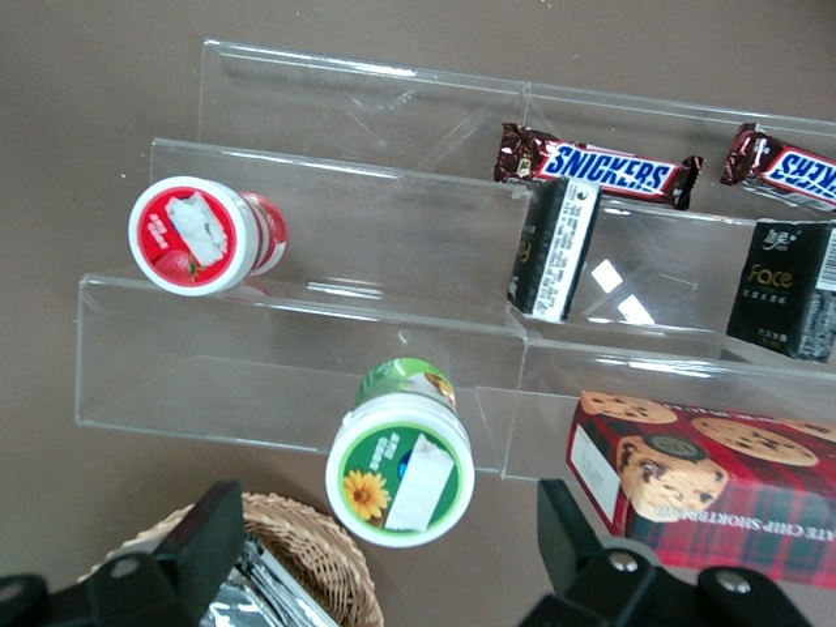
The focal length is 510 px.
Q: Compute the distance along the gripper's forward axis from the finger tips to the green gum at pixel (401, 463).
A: 1.1 inches
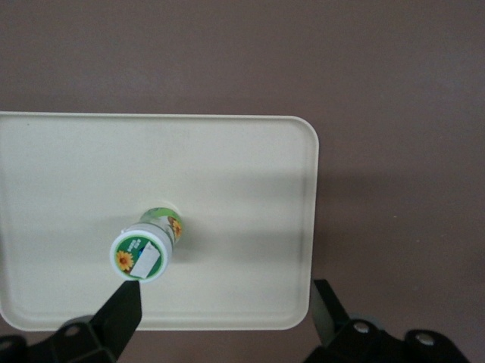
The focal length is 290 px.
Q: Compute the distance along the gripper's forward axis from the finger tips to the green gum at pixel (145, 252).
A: 4.4 inches
